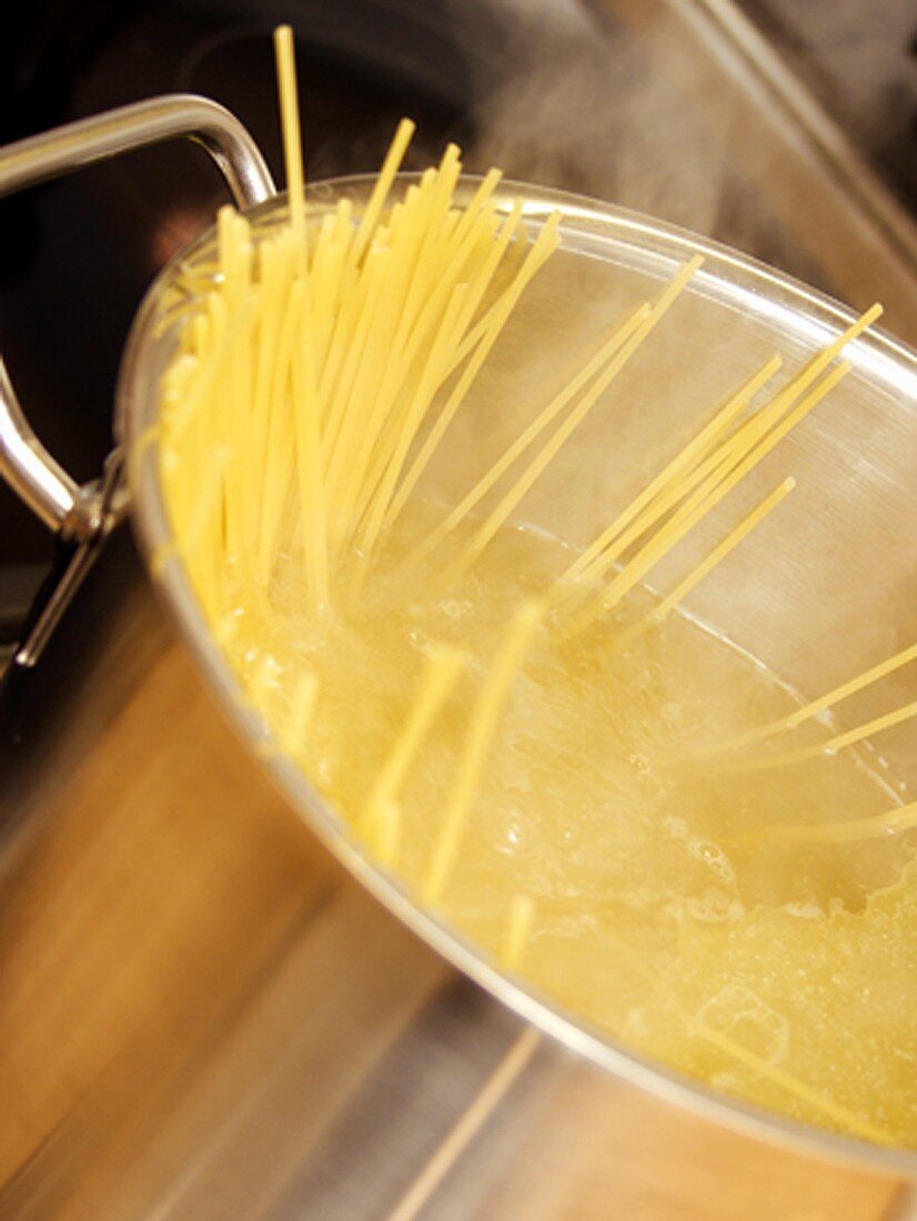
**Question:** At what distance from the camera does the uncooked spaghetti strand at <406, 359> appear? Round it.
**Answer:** approx. 0.60m

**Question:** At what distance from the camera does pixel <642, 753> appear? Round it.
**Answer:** approx. 0.65m

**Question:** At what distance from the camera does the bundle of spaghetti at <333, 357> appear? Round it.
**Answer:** approx. 0.57m

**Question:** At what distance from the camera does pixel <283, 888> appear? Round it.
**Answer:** approx. 0.44m

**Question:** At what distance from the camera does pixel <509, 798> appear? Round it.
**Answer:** approx. 0.59m

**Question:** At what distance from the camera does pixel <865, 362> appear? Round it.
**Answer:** approx. 0.67m

